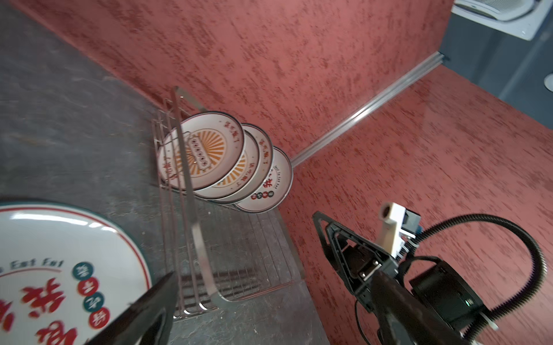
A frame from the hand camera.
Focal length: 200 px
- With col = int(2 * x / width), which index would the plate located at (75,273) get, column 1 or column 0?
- column 0
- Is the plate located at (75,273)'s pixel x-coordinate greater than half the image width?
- no
